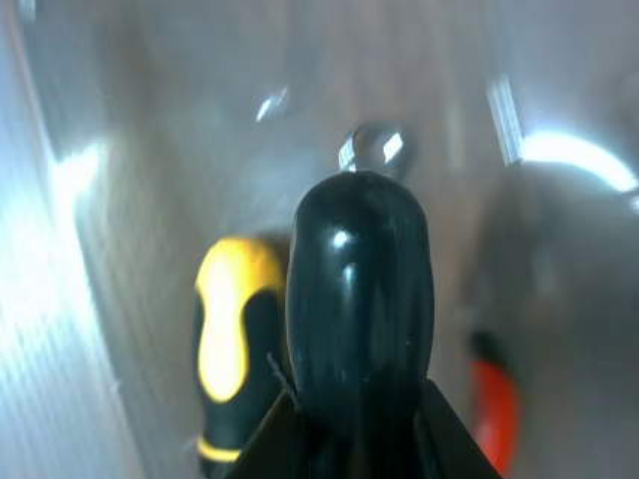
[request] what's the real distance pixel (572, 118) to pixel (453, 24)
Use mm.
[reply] 57 millimeters
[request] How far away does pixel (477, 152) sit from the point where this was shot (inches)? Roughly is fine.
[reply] Roughly 7 inches from the viewpoint.
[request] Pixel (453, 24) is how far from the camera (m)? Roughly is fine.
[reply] I'd estimate 0.18 meters.
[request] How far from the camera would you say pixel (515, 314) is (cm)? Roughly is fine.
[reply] 18 centimeters.
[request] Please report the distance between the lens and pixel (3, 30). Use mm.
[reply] Somewhere near 176 millimeters.
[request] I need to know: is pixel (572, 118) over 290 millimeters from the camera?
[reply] no
